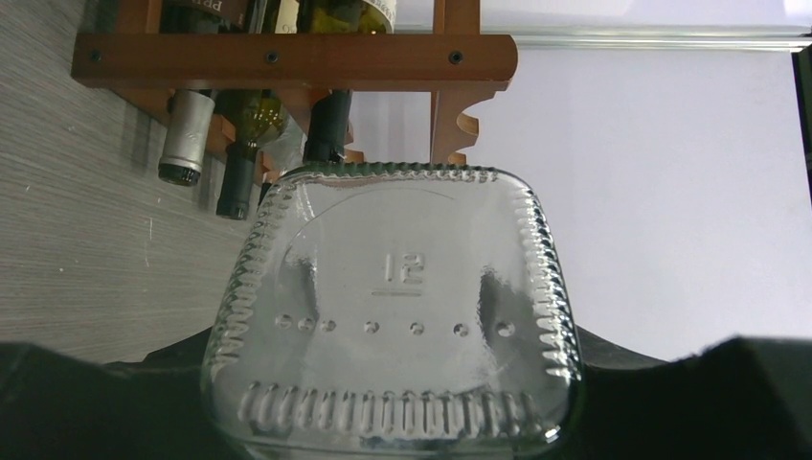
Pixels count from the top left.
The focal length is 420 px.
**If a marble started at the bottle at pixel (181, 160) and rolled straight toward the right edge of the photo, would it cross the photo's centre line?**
yes

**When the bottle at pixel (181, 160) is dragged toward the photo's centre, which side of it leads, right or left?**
right

